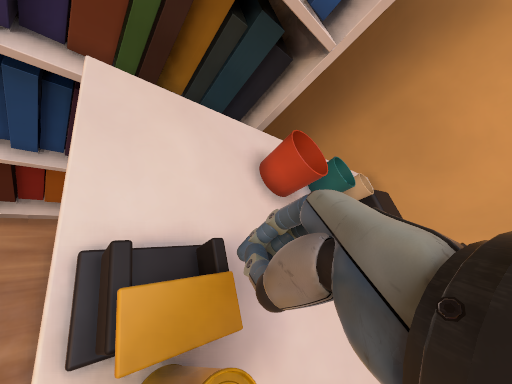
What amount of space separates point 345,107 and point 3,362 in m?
1.462

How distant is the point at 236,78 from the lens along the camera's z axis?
50.4cm

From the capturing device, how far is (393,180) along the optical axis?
2.720 feet

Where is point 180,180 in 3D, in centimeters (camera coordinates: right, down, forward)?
(-9.8, -1.5, 27.7)

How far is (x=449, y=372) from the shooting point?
0.032 meters

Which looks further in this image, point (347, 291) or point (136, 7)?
point (136, 7)

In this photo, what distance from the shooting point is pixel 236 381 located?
0.128m

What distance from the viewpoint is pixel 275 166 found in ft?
1.212

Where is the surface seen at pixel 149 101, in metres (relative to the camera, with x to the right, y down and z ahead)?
(-0.154, -0.130, 0.307)

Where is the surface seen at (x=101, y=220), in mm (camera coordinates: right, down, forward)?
(-143, 26, 198)

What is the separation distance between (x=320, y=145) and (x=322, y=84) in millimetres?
333

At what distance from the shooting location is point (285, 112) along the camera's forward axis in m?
1.299

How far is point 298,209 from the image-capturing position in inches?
4.91

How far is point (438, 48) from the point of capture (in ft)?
2.542

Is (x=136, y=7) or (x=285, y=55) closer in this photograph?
(x=136, y=7)

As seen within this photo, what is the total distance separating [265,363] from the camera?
0.768 ft

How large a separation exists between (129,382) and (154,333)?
2.44 inches

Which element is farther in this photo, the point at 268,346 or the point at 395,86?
the point at 395,86

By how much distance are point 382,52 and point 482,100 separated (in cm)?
43.2

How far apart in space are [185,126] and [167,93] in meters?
0.065

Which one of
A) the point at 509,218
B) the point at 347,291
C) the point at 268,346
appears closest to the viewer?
the point at 347,291

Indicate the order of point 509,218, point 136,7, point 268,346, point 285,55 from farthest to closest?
point 509,218 → point 285,55 → point 136,7 → point 268,346

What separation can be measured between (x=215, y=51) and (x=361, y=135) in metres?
0.743
